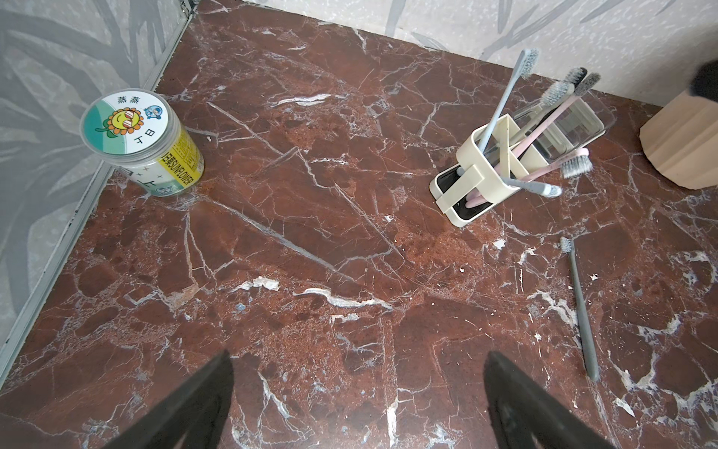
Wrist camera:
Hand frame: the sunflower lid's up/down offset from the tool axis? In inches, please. up: 2.3
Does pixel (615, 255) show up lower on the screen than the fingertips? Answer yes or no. No.
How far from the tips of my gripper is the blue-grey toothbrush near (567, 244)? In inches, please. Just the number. 17.3
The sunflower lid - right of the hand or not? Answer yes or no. No.
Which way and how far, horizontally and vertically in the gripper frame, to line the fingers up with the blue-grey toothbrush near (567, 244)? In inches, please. right: 12.8, down: 4.5
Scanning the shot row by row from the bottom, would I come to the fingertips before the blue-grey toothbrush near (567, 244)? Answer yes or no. Yes.
